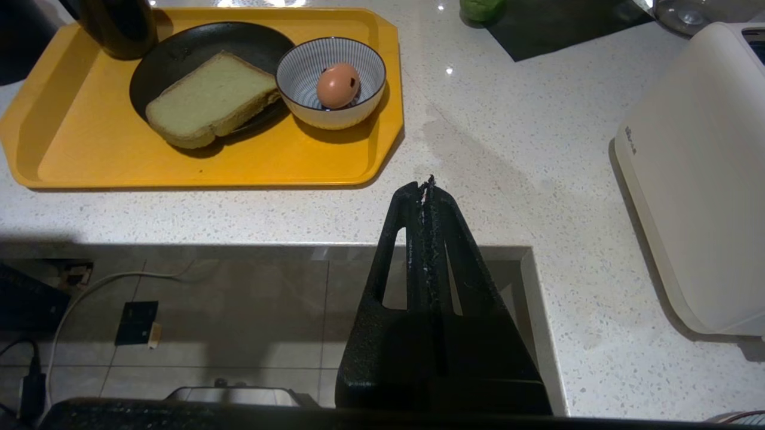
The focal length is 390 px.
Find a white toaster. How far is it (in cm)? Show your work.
Location: (700, 173)
Opposite edges: (688, 42), (688, 328)
Span in pixels = 328 - 42 = 286 px
Real span: about 23.6 cm
Depth = focal length * real span / span in pixels = 390 * 23.6 / 286 = 32.2 cm
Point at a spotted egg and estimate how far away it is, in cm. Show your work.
Location: (337, 85)
Opposite edges: (316, 90), (360, 81)
Span in pixels = sqrt((360 - 316)^2 + (90 - 81)^2) = 45 px
Real span: about 4.8 cm
Depth = focal length * real span / span in pixels = 390 * 4.8 / 45 = 41.6 cm
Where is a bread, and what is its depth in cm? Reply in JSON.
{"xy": [209, 98], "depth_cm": 42.6}
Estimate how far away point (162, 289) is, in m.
1.244
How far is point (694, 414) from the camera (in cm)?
29.8
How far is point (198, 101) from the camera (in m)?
0.421
